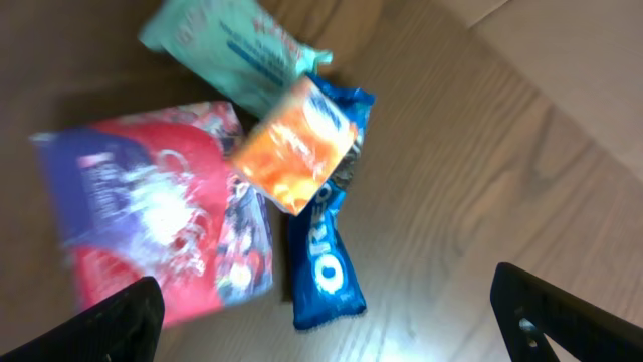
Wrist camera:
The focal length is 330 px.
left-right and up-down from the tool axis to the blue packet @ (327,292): right 0.6 centimeters, down 11.1 centimeters
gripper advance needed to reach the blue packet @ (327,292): 11.9 centimeters
